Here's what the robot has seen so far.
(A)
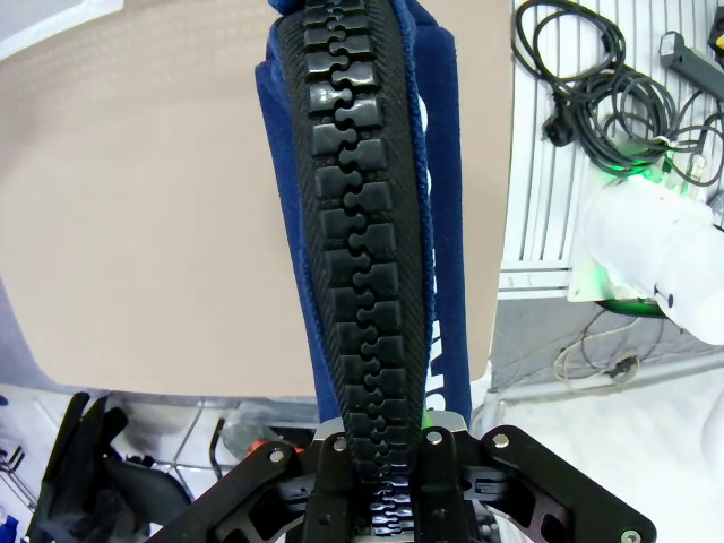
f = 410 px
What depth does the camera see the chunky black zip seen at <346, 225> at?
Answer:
6.5 cm
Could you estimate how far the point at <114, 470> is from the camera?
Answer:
135.5 cm
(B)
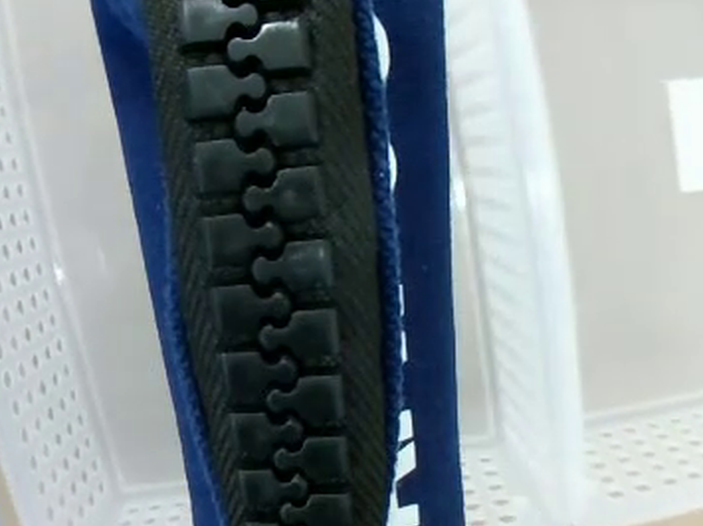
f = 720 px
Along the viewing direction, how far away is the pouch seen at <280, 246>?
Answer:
6.6 cm
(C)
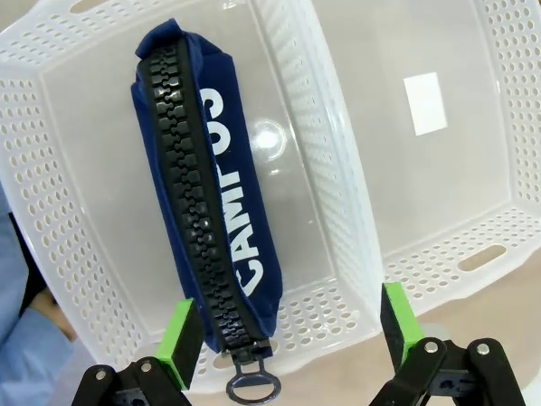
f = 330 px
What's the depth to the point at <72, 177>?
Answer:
23.3 cm
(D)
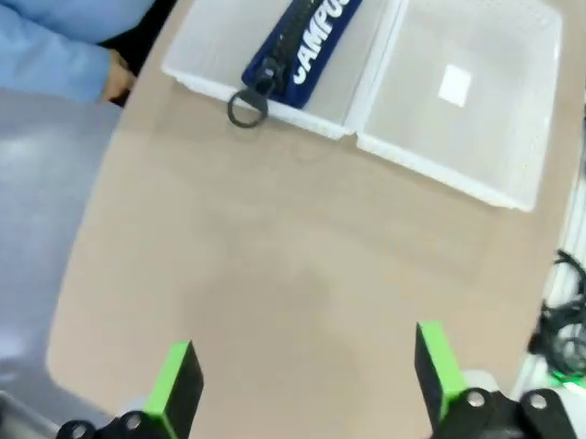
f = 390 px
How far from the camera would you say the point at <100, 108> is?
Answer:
139.9 cm
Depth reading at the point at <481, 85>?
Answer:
45.9 cm
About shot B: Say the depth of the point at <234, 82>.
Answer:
6.3 cm
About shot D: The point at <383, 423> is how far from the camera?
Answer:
43.8 cm
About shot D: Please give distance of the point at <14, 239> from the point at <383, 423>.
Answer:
158.8 cm
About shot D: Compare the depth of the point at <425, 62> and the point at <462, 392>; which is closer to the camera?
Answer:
the point at <462, 392>
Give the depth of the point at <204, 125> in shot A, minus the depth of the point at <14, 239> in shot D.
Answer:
-104.1 cm
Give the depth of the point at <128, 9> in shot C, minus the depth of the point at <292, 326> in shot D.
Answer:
-25.2 cm
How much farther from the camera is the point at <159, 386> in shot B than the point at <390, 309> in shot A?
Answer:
24.6 cm
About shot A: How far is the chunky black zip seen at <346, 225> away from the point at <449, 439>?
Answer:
6.7 cm
